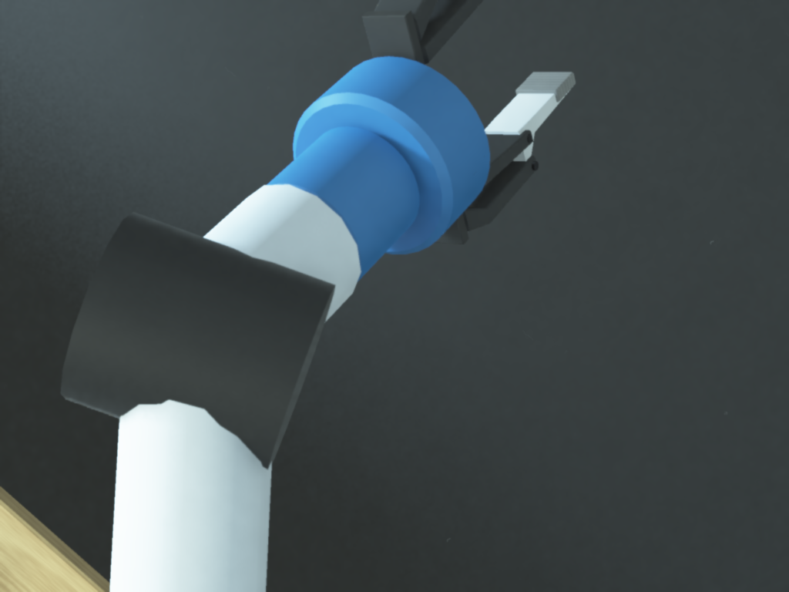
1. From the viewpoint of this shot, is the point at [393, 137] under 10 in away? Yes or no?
no
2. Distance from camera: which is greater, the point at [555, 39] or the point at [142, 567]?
point at [555, 39]
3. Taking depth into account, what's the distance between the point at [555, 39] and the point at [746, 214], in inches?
10.0
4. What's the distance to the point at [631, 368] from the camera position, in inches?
63.6
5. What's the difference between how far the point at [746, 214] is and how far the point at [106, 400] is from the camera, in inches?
40.2
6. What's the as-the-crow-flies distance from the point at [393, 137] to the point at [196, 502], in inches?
7.3
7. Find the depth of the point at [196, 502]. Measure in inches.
22.9
